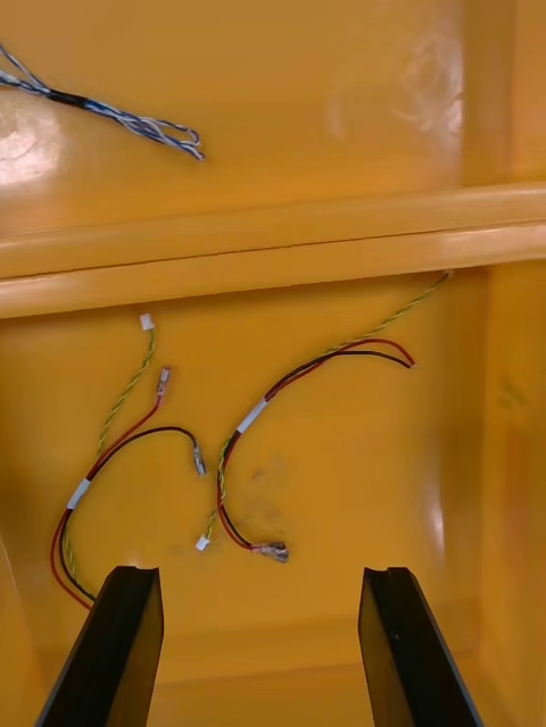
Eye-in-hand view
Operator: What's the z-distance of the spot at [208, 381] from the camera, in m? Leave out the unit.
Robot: 0.251
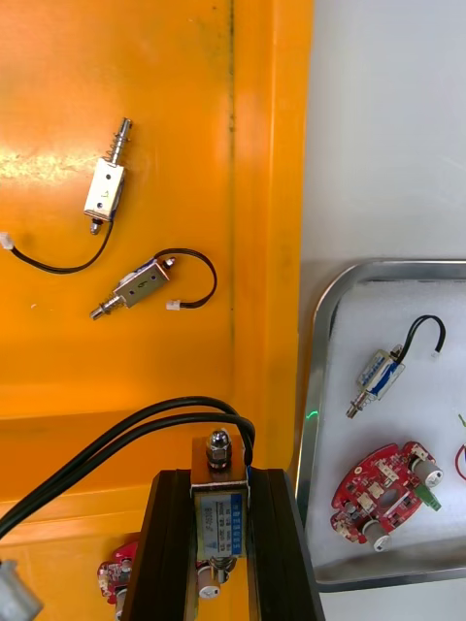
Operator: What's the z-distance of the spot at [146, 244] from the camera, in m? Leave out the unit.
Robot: 0.225
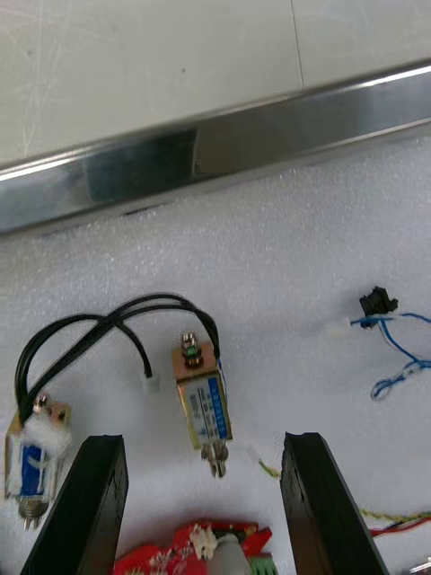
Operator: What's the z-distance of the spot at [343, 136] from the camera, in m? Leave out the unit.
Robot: 0.073
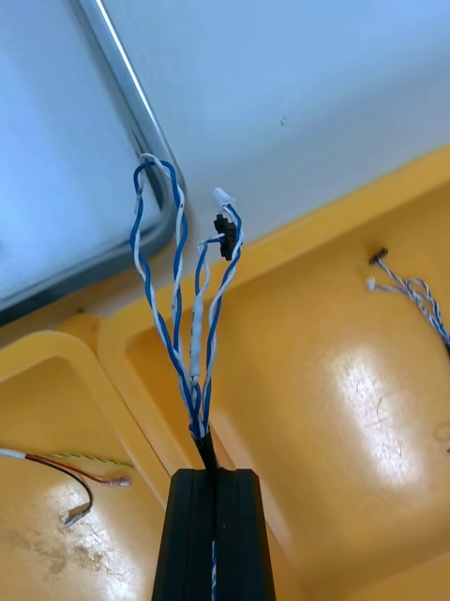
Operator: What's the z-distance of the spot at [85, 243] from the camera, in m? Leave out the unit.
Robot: 0.248
